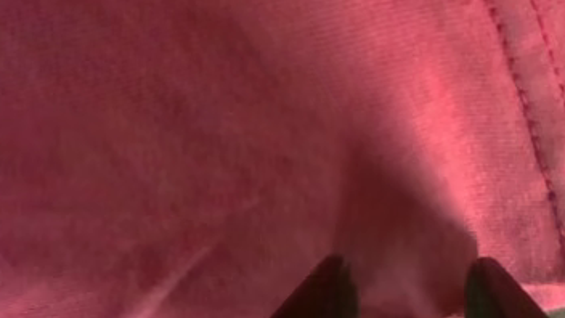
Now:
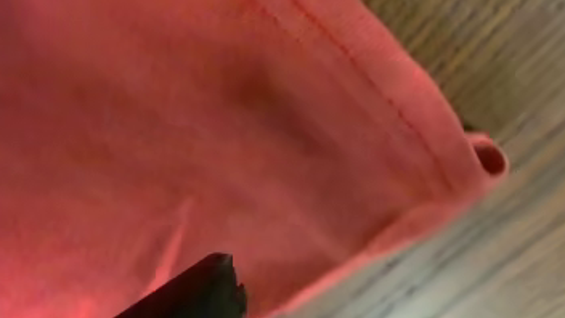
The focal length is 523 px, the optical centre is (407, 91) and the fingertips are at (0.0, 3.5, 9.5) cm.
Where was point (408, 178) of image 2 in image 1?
[531, 251]
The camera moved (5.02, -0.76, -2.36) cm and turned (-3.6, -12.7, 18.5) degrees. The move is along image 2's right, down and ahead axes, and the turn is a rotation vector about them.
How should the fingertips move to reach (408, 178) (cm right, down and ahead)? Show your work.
In image 1: (531, 251)
Lens distortion: small
Corrected for the turn = (531, 251) rotated by (3.6, 12.7, -18.5) degrees = (702, 159)
Shift in x = 702 - 408 = 294 px
Pixels from centre = 702 - 407 = 295 px
Depth = (focal length · move right - pixels from centre · move ahead) / shift = (523 · 5.02 - 295 · (-2.36)) / 294 = (2625.46 - (-696.2)) / 294 = 3321.66 / 294 = 11.3 cm
Right of the camera = (x - centre x) · depth / focal length = (408 - 407) · 11.3 / 523 = 0.0 cm
Down from the camera = (y - centre y) · depth / focal length = (178 - 91) · 11.3 / 523 = 1.9 cm
From the fingertips = (right, down, depth) - fingertips = (0.0, 1.9, 11.3) - (0.0, 3.5, 9.5) = (0.0, -1.6, 1.8) cm
If I closed now, would that point be between the fingertips? no
